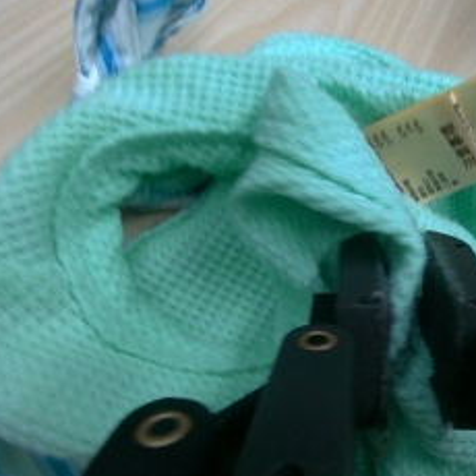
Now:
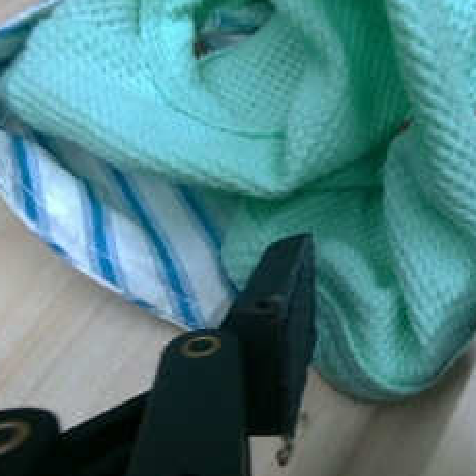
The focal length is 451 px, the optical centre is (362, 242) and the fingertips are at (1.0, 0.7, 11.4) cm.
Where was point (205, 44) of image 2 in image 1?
[135, 213]
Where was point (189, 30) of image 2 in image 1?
[117, 227]
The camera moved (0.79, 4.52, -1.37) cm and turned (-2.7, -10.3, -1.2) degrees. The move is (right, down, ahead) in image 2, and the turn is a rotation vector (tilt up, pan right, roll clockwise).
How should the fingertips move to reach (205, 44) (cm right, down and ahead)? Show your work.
Same point in image 1: (135, 213)
Lens distortion: small
Corrected for the turn = (135, 213) rotated by (2.7, 10.3, 1.2) degrees = (229, 191)
Shift in y = 191 − 44 = 147 px
Pixels from centre = 191 − 242 = -51 px
Depth = (focal length × move down − pixels from centre × move ahead) / shift = (451 × 4.52 − (-51) × (-1.37)) / 147 = (2038.52 − 69.87) / 147 = 1968.65 / 147 = 13.4 cm
Right of the camera = (x − centre x) × depth / focal length = (205 − 362) × 13.4 / 451 = -4.7 cm
Down from the camera = (y − centre y) × depth / focal length = (44 − 242) × 13.4 / 451 = -5.9 cm
From the fingertips = (right, down, depth) − fingertips = (-4.7, -5.9, 13.4) − (1.0, 0.7, 11.4) = (-5.7, -6.6, 2.0) cm
Between the fingers? no
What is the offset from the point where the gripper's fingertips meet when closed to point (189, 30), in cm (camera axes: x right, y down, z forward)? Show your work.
Same point in image 1: (117, 227)
Lens distortion: small
Corrected for the turn = (117, 227) rotated by (2.7, 10.3, 1.2) degrees = (214, 204)
Shift in y = 204 − 30 = 174 px
Pixels from centre = 204 − 242 = -38 px
Depth = (focal length × move down − pixels from centre × move ahead) / shift = (451 × 4.52 − (-38) × (-1.37)) / 174 = (2038.52 − 52.06) / 174 = 1986.46 / 174 = 11.4 cm
Right of the camera = (x − centre x) × depth / focal length = (189 − 362) × 11.4 / 451 = -4.4 cm
Down from the camera = (y − centre y) × depth / focal length = (30 − 242) × 11.4 / 451 = -5.4 cm
From the fingertips = (right, down, depth) − fingertips = (-4.4, -5.4, 11.4) − (1.0, 0.7, 11.4) = (-5.4, -6.1, 0.0) cm
Between the fingers? no
